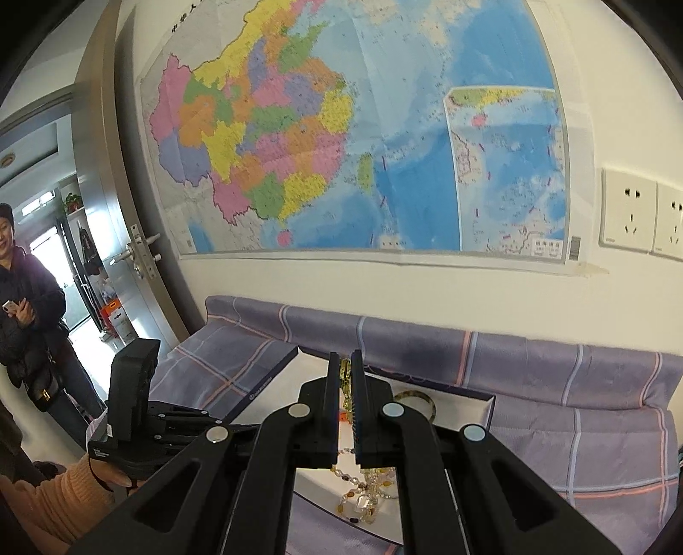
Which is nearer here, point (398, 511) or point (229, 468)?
point (229, 468)

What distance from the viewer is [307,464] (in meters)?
0.066

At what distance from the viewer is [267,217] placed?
418mm

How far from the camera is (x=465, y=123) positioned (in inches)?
8.12

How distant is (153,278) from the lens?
0.611 meters

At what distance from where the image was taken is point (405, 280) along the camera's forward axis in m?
0.348

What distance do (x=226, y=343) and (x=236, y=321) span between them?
107 millimetres

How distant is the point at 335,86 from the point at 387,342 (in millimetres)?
362

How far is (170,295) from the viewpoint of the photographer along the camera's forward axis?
29.57 inches

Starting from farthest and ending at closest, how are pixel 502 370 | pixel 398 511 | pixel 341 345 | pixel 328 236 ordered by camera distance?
pixel 341 345
pixel 328 236
pixel 502 370
pixel 398 511

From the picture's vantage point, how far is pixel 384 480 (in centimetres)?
21.8

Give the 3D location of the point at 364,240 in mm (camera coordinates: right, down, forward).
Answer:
(29, -75, 348)

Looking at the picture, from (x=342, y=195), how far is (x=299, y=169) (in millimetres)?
78

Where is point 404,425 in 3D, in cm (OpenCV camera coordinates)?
(1.8, 3.8, 6.9)

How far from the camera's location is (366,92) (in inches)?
9.25

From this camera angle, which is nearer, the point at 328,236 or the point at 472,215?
the point at 472,215

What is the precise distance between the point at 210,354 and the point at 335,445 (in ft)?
1.601
